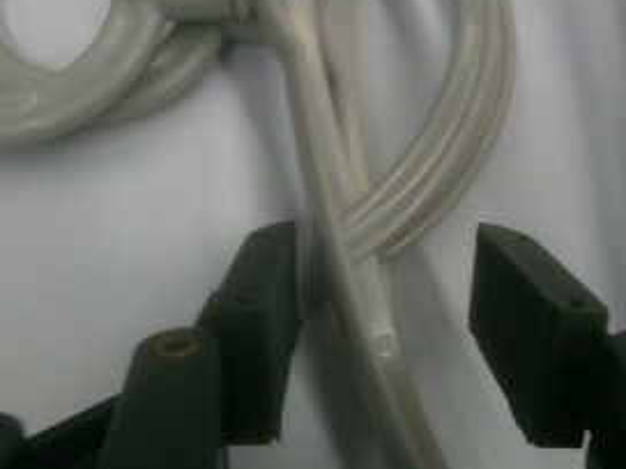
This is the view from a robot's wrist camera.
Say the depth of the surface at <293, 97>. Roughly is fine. 11 centimeters
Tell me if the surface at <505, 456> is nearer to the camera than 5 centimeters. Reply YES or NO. NO
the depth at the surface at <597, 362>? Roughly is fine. 7 centimeters
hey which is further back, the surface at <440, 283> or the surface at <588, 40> the surface at <588, 40>
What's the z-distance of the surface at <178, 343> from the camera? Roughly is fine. 7 centimeters
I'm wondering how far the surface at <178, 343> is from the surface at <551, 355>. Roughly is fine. 5 centimeters
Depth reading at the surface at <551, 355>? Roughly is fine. 7 centimeters
